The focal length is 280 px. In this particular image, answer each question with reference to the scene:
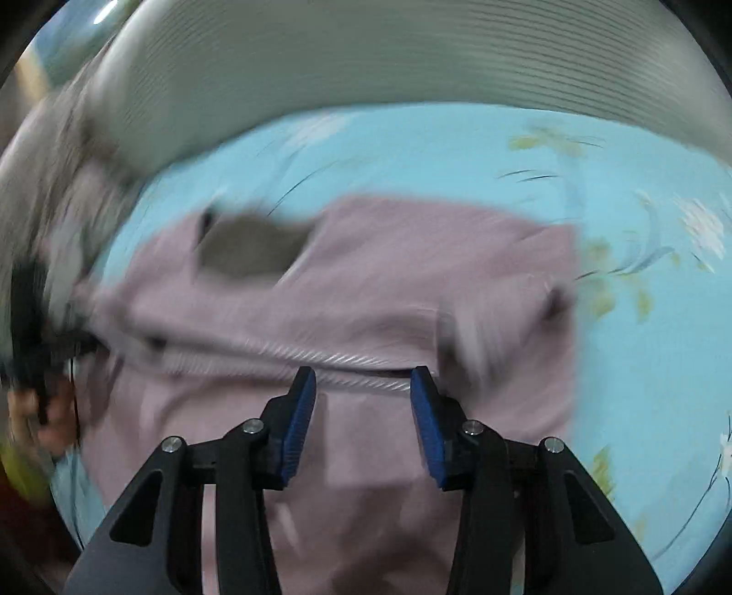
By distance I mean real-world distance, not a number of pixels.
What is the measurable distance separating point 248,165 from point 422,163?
0.206 m

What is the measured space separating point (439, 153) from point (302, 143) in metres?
0.152

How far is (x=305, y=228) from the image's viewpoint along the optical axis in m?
0.206

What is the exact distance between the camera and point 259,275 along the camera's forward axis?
0.662ft

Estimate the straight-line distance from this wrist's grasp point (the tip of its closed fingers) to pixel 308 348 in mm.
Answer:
38

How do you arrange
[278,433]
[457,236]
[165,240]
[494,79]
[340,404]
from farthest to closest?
[165,240] > [494,79] > [457,236] > [340,404] > [278,433]

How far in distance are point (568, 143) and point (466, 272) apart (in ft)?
0.538

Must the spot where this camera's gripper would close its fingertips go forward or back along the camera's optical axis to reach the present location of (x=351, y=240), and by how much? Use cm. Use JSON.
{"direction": "forward", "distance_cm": 5.5}

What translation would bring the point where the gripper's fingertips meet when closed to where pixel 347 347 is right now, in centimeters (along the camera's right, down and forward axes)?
(-1.0, -1.3, 1.5)

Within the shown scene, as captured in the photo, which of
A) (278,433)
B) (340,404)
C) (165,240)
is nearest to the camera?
(278,433)

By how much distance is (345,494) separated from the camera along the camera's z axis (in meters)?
0.110

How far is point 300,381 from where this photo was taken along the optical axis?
11.0 cm

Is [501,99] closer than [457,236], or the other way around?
[457,236]

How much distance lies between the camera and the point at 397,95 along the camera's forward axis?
24.5 centimetres

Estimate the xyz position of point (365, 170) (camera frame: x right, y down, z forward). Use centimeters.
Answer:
(0.1, -11.3, 22.5)

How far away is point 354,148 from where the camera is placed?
240mm

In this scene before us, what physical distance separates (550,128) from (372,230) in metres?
0.198

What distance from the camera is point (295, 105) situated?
28.0cm

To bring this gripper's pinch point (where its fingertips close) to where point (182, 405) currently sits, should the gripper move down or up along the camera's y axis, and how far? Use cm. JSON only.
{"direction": "down", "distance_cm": 3.2}

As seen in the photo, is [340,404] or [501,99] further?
[501,99]

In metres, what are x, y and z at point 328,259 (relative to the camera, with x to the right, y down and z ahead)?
(-0.024, -0.028, 0.182)

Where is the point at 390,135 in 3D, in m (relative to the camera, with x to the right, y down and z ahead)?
(0.025, -0.159, 0.234)

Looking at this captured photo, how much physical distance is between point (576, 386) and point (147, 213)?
0.575 m

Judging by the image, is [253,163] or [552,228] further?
[253,163]

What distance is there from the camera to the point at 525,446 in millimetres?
70

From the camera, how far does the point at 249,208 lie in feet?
0.823

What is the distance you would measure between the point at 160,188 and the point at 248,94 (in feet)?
0.817
